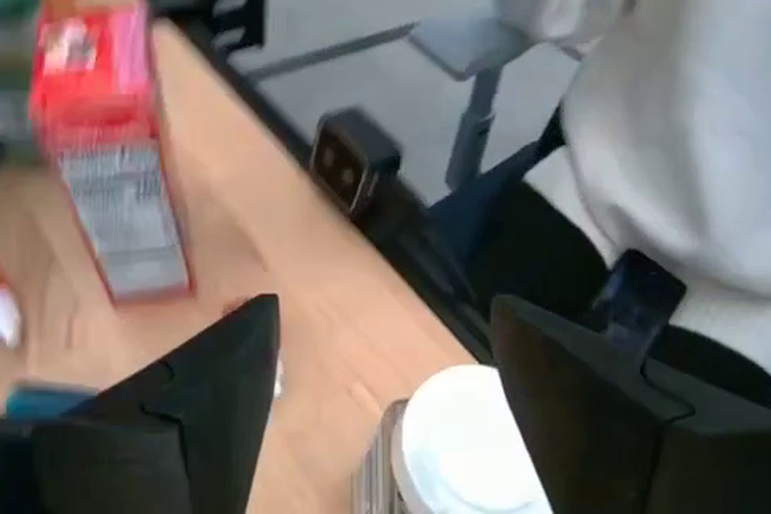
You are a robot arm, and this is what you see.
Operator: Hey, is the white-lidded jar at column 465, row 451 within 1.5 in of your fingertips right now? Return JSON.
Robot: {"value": false}
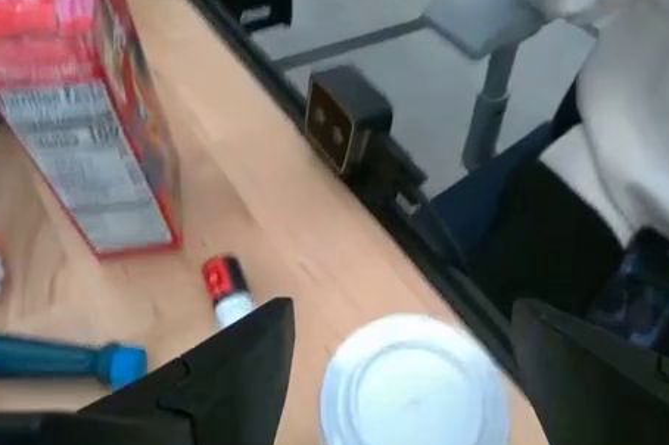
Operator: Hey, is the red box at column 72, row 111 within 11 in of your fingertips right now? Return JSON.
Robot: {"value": true}
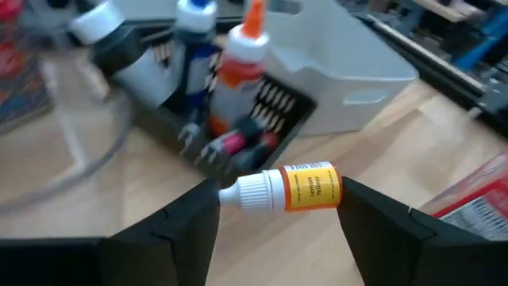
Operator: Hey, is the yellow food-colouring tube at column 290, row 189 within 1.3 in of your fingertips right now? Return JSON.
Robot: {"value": true}
